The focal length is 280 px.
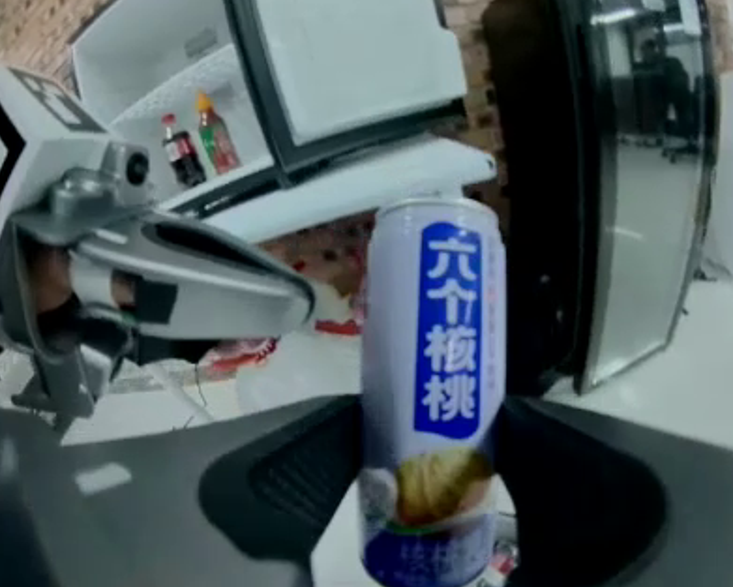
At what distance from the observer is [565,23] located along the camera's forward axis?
0.241 m

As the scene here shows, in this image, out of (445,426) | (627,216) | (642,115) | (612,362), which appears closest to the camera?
(445,426)

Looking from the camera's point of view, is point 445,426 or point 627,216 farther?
point 627,216

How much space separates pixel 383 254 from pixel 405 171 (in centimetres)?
22.8

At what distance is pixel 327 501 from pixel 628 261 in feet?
2.113

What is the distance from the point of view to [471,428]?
0.079 metres

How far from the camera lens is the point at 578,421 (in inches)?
2.16

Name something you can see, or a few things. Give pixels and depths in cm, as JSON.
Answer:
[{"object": "tall white aluminium can", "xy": [433, 396], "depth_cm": 8.0}]

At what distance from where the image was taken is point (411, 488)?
8.0 centimetres

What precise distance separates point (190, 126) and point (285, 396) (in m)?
0.659

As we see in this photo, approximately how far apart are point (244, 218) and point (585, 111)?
0.528 metres

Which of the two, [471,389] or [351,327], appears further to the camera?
[351,327]

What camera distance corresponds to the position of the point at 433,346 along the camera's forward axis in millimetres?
82

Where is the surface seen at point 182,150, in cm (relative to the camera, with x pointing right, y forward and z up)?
(-37.1, 48.6, 26.3)

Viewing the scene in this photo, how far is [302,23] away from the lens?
1.030 feet

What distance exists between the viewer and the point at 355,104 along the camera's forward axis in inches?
14.77

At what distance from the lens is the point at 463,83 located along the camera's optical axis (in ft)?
1.379

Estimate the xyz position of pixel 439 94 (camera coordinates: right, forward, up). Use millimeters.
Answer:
(117, 418, 353)
